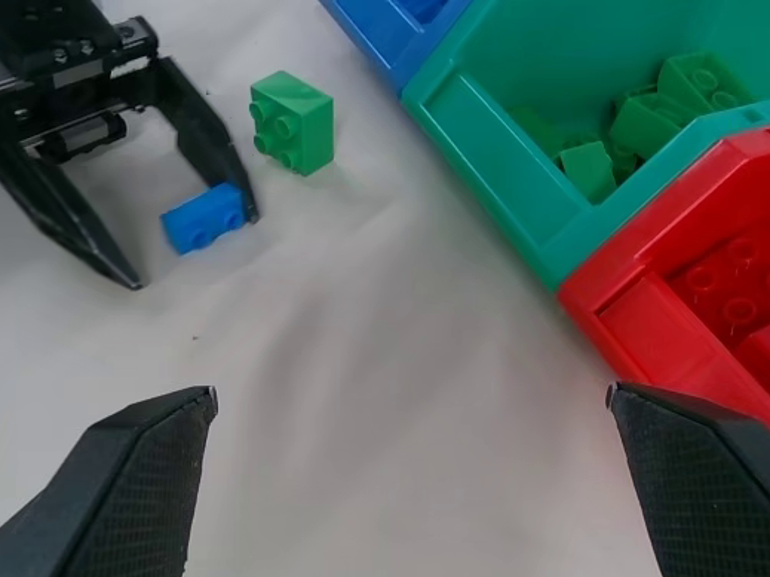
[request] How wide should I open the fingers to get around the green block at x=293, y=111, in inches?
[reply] Somewhere near 1.3in.
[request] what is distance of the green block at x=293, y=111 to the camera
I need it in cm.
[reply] Approximately 23.4cm.
